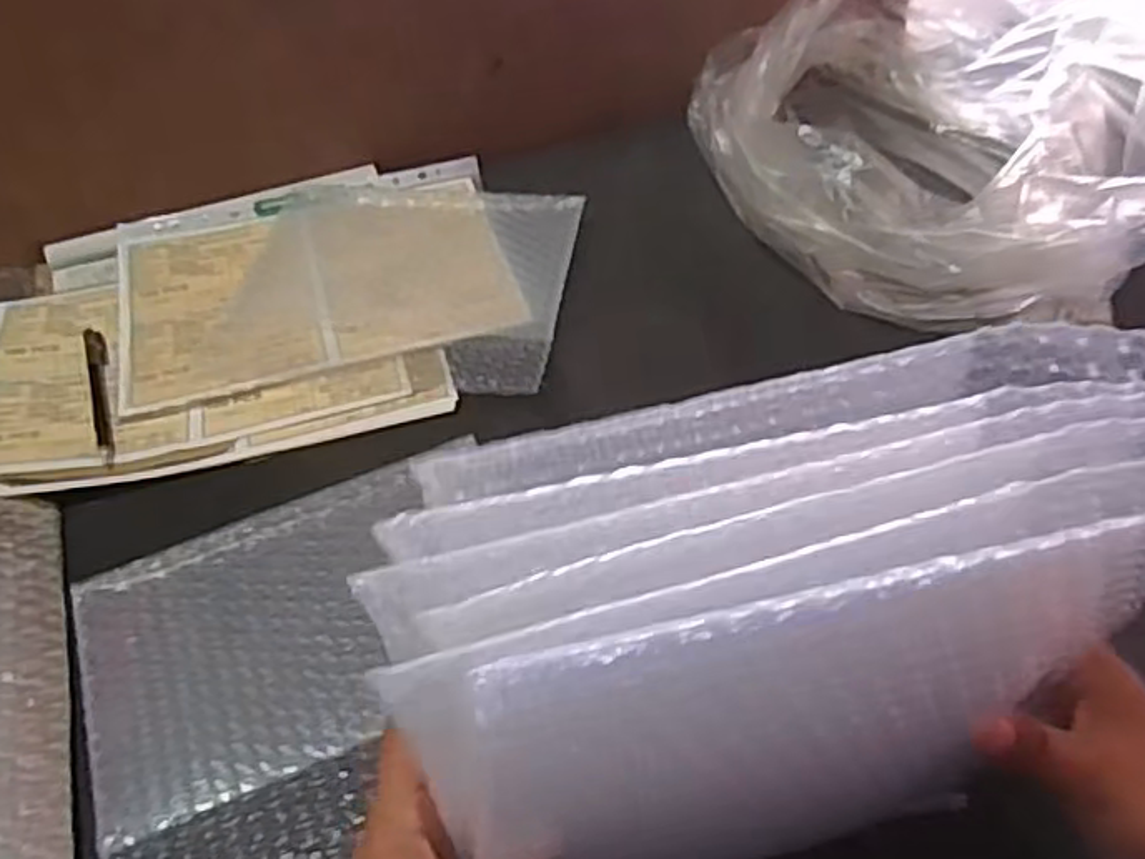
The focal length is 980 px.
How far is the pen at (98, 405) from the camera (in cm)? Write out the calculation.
Edge pixels: (92, 328), (108, 464)
Actual size across the view ≈ 9.8 cm
Size in pixels = sqrt((108 - 92)^2 + (464 - 328)^2) = 137 px
Depth = focal length * actual size / size in pixels = 980 * 9.8 / 137 = 70.1 cm
